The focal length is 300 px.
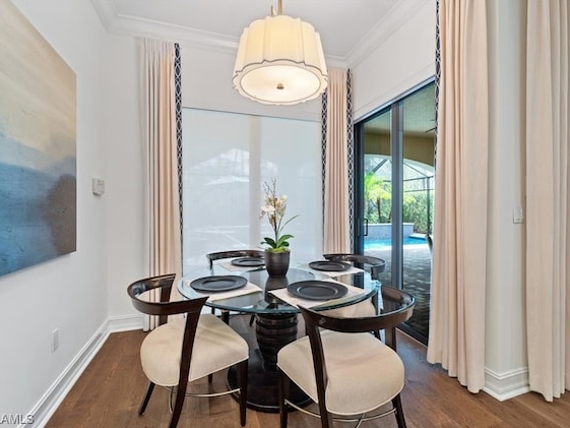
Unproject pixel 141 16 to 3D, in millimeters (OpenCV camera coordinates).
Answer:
(-1402, -1929, 2955)

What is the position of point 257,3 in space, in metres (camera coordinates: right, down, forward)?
(-0.25, -1.92, 2.74)

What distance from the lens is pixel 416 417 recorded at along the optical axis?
5.73ft

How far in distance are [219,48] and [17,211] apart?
2.65m

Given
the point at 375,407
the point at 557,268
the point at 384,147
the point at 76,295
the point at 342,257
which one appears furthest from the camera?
the point at 384,147

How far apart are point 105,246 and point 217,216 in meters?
1.16

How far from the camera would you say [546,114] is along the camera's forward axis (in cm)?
188

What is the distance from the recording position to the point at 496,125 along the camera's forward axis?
75.8 inches

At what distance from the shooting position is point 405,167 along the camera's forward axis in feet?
10.0

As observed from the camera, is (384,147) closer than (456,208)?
No

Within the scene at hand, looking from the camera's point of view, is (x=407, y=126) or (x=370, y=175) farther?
(x=370, y=175)

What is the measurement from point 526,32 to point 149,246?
3523 millimetres

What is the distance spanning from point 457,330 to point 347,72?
3.12 m

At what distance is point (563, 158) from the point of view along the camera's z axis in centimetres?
191

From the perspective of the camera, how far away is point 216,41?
10.7 feet

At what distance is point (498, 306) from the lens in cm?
194

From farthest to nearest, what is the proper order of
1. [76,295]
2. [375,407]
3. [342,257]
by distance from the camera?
[342,257]
[76,295]
[375,407]

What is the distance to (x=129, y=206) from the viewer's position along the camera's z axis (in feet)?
10.2

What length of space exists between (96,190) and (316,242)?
2.48m

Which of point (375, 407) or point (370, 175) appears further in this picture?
point (370, 175)

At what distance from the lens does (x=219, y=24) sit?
10.0 feet

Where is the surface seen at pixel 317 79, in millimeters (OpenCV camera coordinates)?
(226, -930, 2077)

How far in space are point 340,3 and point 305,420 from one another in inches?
129
